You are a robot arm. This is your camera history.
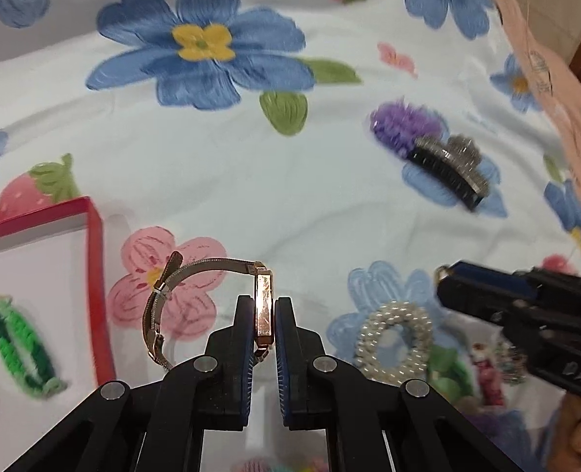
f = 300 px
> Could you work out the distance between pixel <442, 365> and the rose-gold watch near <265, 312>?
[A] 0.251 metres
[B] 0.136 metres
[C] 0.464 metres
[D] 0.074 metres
B
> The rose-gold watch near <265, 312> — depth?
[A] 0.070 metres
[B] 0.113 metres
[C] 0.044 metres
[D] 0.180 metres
B
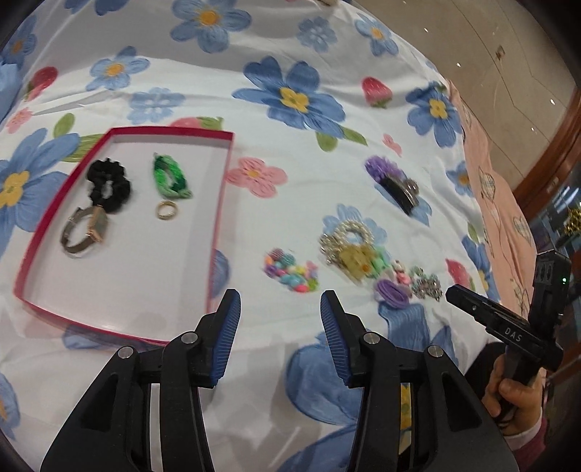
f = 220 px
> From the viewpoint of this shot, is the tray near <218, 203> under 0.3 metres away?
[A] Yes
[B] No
A
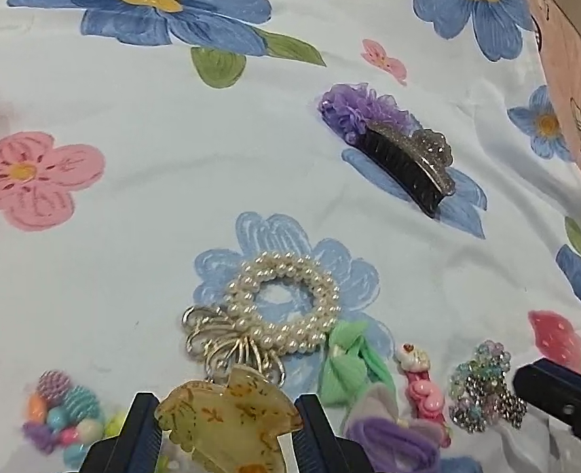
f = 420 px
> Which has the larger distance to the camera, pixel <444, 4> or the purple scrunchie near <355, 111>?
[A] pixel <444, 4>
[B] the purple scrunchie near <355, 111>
A
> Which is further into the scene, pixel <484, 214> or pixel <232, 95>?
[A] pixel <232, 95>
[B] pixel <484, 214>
B
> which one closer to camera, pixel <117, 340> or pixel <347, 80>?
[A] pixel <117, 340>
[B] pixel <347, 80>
A
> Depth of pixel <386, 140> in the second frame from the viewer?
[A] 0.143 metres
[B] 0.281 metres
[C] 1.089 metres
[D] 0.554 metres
D
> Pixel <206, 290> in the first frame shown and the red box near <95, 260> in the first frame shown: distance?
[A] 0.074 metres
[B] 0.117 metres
A
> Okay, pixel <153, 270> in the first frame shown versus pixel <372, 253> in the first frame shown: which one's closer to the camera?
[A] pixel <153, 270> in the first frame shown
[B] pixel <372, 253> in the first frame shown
A
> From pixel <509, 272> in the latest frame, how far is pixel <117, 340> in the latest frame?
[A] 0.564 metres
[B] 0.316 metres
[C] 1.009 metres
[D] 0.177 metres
B
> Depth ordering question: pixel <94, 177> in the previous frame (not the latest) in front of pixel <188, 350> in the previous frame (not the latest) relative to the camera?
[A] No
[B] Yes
A
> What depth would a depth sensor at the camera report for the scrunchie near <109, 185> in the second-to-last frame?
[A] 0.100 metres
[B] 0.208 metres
B
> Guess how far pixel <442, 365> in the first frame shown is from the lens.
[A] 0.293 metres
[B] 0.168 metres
B
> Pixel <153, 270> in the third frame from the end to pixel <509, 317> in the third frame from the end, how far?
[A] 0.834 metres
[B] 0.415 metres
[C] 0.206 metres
C
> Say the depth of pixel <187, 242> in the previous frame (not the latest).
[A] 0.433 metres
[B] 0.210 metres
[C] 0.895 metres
B
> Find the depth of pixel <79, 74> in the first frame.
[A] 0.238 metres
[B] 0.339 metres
A
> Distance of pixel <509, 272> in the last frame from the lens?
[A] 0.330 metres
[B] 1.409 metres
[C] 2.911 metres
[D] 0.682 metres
A
